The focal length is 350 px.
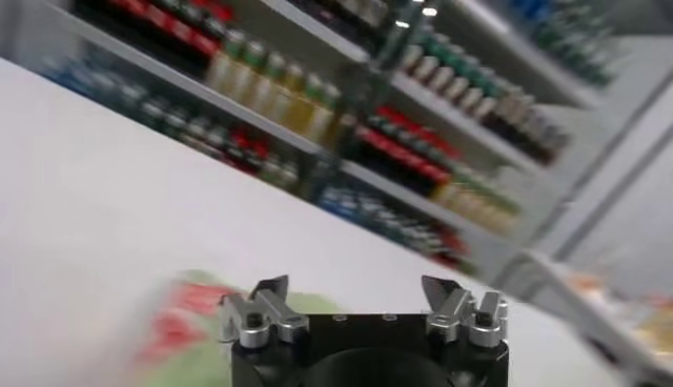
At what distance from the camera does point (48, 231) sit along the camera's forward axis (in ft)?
0.865

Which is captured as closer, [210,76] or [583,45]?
[210,76]

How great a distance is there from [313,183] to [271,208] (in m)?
0.746

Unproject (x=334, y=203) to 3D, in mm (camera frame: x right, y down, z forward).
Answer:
(-7, 17, 1376)

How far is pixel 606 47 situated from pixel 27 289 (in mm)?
1803

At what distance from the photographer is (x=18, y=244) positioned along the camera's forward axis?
0.797 feet

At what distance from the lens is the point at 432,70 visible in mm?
1262

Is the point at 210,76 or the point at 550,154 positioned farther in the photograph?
the point at 550,154

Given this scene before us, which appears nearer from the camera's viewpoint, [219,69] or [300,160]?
[219,69]

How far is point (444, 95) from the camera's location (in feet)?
4.312

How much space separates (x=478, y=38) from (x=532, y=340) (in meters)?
1.202

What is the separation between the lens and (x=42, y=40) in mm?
1057

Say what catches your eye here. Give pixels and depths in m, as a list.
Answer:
- shirt (188, 327): 0.260 m

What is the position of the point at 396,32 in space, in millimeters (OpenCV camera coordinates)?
(185, -511, 1058)

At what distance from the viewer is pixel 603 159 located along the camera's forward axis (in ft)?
4.475

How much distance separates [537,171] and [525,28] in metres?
0.580

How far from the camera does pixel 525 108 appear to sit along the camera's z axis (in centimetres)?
137.3

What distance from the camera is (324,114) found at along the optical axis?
4.039 feet
